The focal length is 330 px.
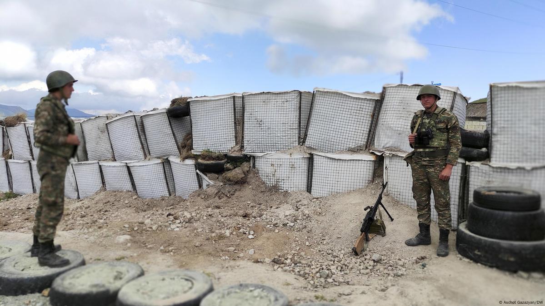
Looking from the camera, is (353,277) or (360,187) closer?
(353,277)

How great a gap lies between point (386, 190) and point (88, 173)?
6.77 metres

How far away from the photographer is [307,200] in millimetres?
5789

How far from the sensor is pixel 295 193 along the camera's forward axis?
6027 millimetres

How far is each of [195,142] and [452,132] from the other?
15.7 ft

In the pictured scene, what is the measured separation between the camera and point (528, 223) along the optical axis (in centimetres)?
330

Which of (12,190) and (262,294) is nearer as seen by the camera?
(262,294)

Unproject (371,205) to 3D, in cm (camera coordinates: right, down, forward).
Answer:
(152, 81, 514)

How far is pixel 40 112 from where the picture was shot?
11.2ft

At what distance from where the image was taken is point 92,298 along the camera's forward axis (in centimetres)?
298

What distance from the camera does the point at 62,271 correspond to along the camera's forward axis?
11.5 ft

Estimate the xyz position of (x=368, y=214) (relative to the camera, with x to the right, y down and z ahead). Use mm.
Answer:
(1296, 826, 4520)

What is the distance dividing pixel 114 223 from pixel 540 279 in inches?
221

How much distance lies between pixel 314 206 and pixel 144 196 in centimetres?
389

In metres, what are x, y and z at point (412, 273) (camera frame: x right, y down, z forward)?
(1.56, 1.34, 3.71)

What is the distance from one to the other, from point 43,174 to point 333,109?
172 inches

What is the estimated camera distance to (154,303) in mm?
2691

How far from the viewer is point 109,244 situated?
453cm

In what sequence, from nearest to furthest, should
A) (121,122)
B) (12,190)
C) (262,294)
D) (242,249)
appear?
(262,294), (242,249), (121,122), (12,190)

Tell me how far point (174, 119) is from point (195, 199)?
6.46ft

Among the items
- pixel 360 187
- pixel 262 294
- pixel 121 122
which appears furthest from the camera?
pixel 121 122

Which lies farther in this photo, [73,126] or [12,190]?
[12,190]

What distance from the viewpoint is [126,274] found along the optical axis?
3.34 metres
